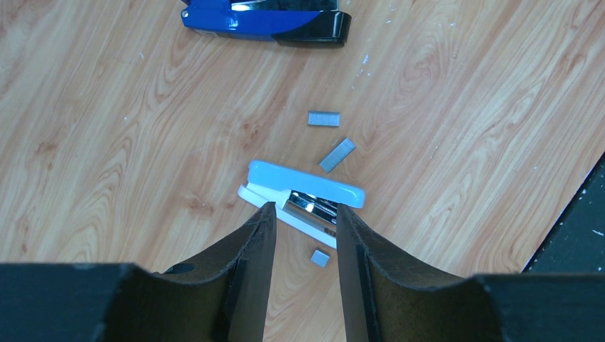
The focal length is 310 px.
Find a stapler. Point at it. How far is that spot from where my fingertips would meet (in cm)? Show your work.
Where the fingertips would meet: pixel (305, 210), depth ≈ 14.9 cm
Stapler: pixel (307, 195), depth ≈ 26.2 cm
Forward = object depth - fingertip depth = 26.2 - 14.9 = 11.3 cm
Right of the fingertips ≈ 0.1 cm
Down from the fingertips ≈ 0.1 cm
Distance = sqrt(forward^2 + right^2 + down^2) = sqrt(11.3^2 + 0.1^2 + 0.1^2) = 11.3 cm
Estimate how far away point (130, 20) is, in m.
0.304
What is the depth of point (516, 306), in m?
0.032
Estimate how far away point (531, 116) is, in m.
0.259
